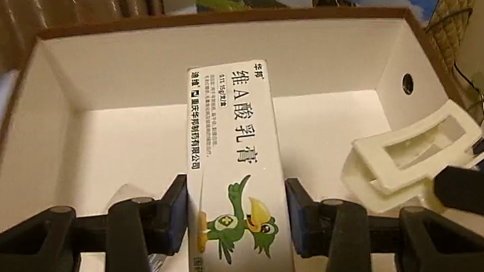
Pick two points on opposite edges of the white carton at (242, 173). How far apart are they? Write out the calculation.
True size ≈ 3.6 cm
Edges: (187, 176), (282, 172)
Size in pixels = sqrt((282 - 187)^2 + (176 - 172)^2) = 95 px
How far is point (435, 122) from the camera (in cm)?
18.2
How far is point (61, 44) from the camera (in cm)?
30.5
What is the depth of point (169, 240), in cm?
10.2
